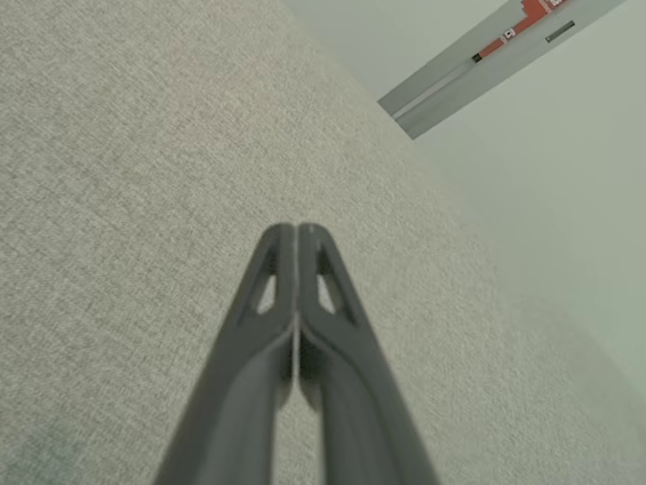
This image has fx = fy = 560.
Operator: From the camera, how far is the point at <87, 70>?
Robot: About 8.3 in.
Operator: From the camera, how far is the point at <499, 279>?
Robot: About 16.9 in.
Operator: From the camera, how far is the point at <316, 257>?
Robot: About 3.6 in.
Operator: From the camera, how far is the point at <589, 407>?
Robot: About 17.3 in.
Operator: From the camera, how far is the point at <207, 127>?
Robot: About 9.7 in.
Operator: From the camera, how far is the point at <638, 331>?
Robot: About 38.0 in.
